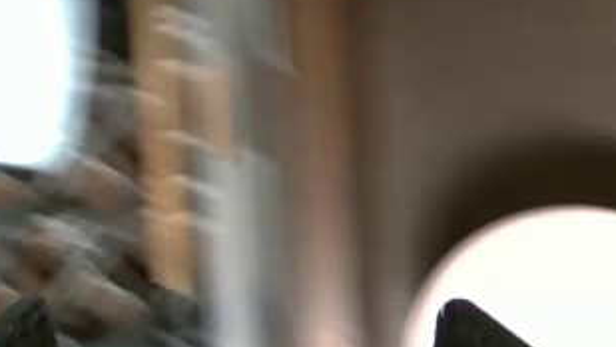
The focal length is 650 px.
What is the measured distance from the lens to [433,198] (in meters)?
0.29

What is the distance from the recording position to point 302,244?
0.963 feet

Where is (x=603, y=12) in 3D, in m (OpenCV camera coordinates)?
(0.121, -0.067, 0.276)

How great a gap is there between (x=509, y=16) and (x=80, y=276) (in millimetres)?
221

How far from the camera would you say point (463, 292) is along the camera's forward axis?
0.27 metres

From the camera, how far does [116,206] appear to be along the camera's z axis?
28.8cm

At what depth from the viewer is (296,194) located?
29.1 centimetres

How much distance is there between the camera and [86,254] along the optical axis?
29.2 centimetres

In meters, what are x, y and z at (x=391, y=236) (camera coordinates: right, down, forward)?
(0.035, 0.026, 0.292)

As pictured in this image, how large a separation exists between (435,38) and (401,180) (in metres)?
0.06

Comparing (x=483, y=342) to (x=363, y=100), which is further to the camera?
(x=363, y=100)

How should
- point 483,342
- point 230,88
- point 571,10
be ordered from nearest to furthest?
point 483,342, point 230,88, point 571,10

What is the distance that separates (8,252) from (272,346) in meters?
0.14

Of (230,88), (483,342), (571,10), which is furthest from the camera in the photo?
(571,10)

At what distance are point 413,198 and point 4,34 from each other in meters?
0.18

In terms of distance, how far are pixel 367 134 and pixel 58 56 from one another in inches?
5.61

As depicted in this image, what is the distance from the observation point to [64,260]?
0.963 feet

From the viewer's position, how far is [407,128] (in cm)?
28.6

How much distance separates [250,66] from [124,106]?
0.09 metres

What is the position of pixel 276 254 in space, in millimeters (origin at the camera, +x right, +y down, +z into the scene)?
(-13, 30, 251)

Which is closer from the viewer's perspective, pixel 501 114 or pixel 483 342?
pixel 483 342

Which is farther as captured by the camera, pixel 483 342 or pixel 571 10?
pixel 571 10

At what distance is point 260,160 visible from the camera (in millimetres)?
234
